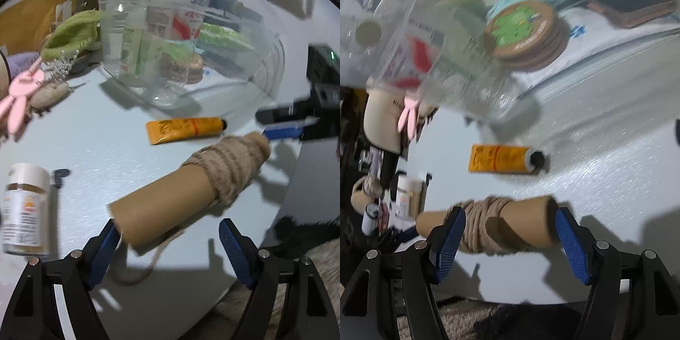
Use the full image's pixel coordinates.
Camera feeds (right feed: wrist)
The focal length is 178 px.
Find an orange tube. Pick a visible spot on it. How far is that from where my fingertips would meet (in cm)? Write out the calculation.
Where the fingertips would meet: at (511, 215), depth ≈ 12.9 cm
Orange tube: at (501, 158), depth ≈ 17.4 cm
Forward = object depth − fingertip depth = 17.4 − 12.9 = 4.5 cm
Right of the fingertips ≈ -1.0 cm
Down from the fingertips ≈ -4.5 cm
Straight-line distance = √(forward² + right² + down²) = √(4.5² + (-1.0)² + (-4.5)²) = 6.4 cm
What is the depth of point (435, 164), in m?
0.264
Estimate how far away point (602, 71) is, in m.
0.139
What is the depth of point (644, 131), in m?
0.114
